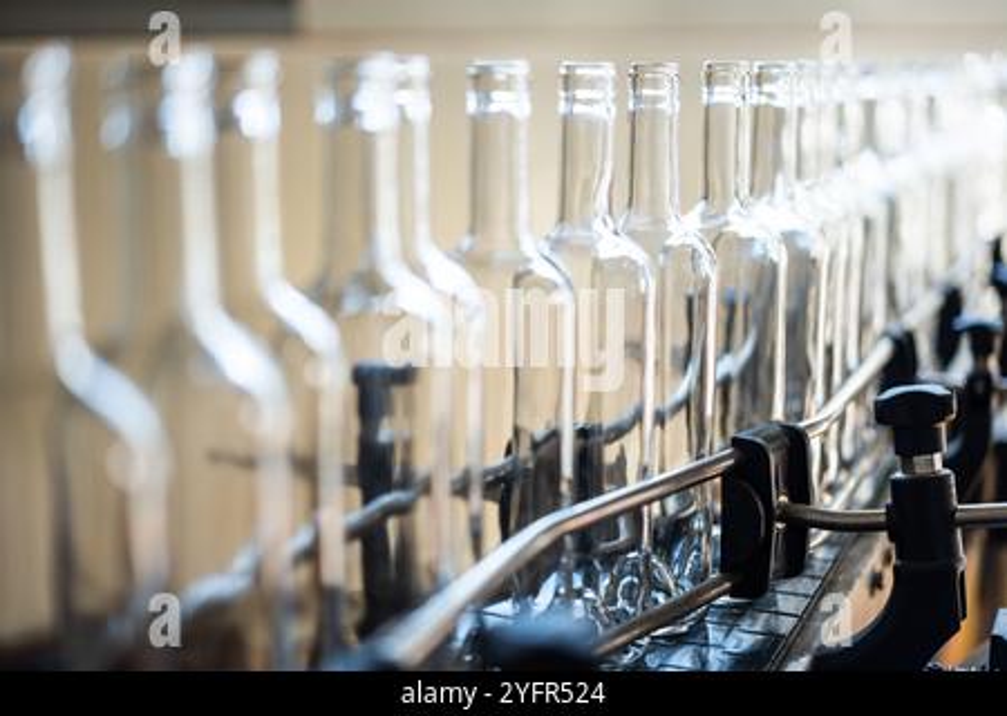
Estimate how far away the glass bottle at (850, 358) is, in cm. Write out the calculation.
Edges: (837, 59), (850, 459)
True span ~ 17.9 cm
Span in pixels = sqrt((850 - 837)**2 + (459 - 59)**2) = 400 px
Focal length ~ 1530 px
Distance = focal length * true span / span in pixels = 1530 * 17.9 / 400 = 68.5 cm
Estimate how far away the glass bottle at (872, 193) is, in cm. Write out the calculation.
Edges: (865, 72), (878, 335)
True span ~ 13.2 cm
Span in pixels = sqrt((878 - 865)**2 + (335 - 72)**2) = 263 px
Distance = focal length * true span / span in pixels = 1530 * 13.2 / 263 = 76.8 cm
